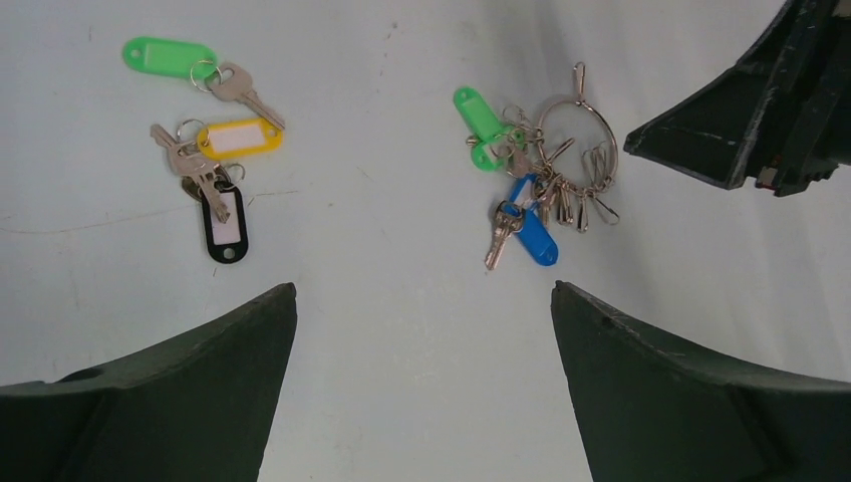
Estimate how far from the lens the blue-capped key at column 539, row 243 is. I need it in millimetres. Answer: 321 millimetres.
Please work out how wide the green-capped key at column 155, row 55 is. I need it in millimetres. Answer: 22 millimetres.
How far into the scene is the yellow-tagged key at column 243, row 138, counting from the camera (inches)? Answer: 10.2 inches.
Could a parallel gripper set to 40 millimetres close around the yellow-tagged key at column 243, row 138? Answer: Yes.
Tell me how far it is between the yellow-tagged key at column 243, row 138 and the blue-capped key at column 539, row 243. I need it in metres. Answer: 0.213 metres.
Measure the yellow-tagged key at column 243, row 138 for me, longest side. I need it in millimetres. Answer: 49 millimetres.
